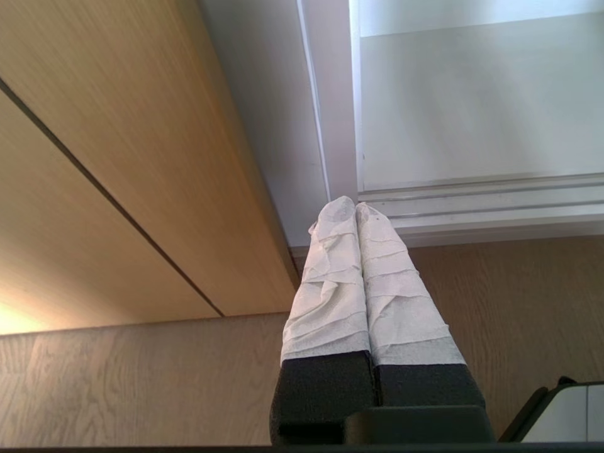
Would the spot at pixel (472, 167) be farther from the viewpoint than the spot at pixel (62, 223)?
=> yes
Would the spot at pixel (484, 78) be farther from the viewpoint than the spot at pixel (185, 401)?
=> yes
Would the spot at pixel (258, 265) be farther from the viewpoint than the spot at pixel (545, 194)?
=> no
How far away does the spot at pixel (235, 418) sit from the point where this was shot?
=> 71.5 cm
